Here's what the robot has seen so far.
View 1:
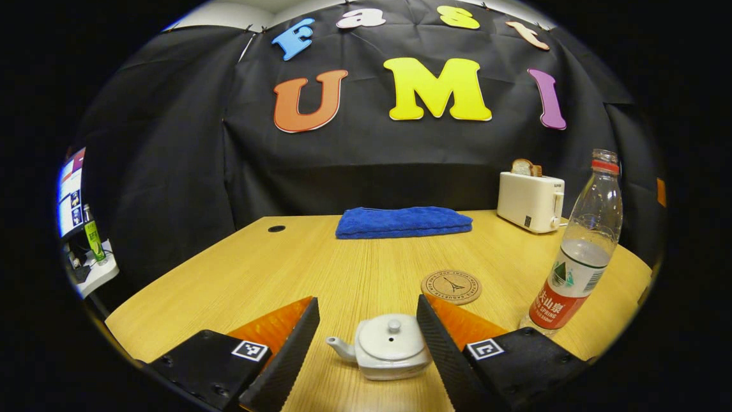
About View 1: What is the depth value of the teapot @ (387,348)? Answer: 103 mm
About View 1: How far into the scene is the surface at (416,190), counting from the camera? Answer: 623 mm
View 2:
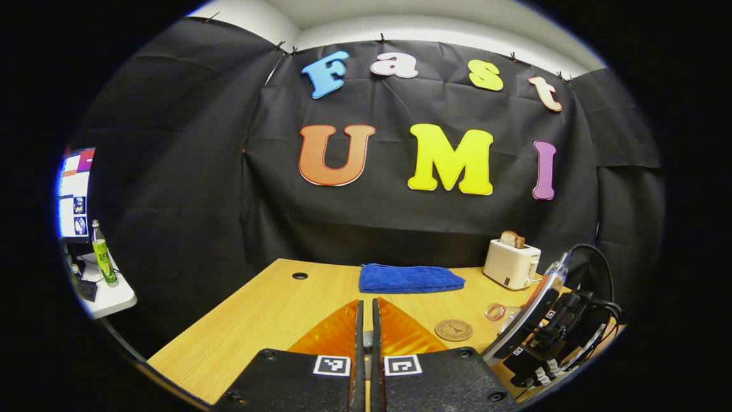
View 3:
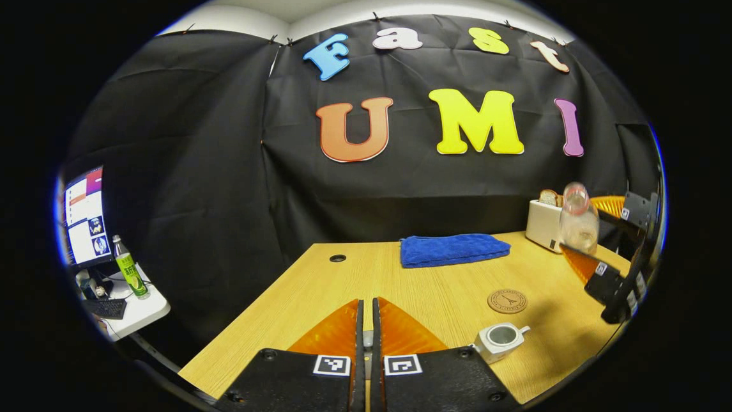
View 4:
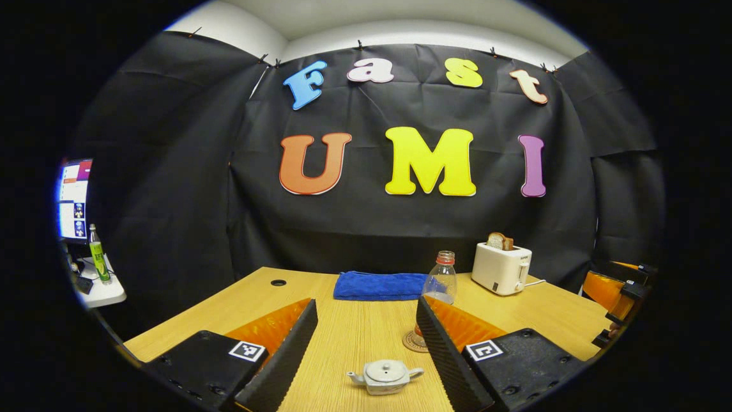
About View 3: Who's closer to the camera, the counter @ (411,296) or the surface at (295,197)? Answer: the counter @ (411,296)
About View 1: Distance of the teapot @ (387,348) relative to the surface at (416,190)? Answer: 563 mm
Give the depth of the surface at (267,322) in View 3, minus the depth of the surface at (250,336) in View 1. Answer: 217 mm
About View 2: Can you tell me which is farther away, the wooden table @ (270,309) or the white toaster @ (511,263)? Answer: the white toaster
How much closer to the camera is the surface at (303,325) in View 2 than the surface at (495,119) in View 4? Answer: 340 mm
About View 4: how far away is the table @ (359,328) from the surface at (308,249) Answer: 442 mm
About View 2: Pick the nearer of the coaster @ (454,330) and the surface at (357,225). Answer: the coaster @ (454,330)
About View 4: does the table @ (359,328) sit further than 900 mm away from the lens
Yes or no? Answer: no
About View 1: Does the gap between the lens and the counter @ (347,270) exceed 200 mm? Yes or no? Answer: yes
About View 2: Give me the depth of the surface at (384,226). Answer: 732 mm
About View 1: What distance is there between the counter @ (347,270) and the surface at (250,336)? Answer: 256 mm
